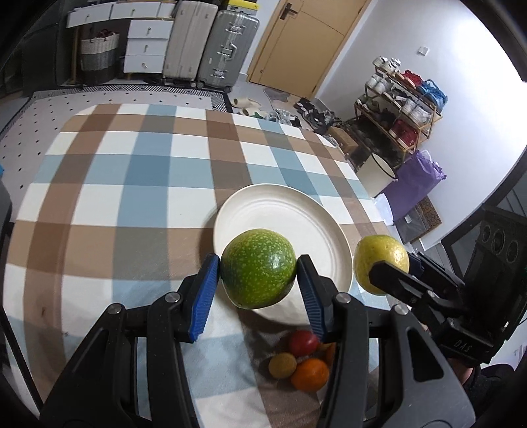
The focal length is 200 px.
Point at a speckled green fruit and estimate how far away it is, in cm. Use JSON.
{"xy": [258, 268], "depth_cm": 10.3}
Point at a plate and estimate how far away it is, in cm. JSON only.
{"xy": [283, 210], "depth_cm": 30.0}
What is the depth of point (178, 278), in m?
0.193
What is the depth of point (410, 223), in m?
1.211
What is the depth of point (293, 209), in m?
0.307
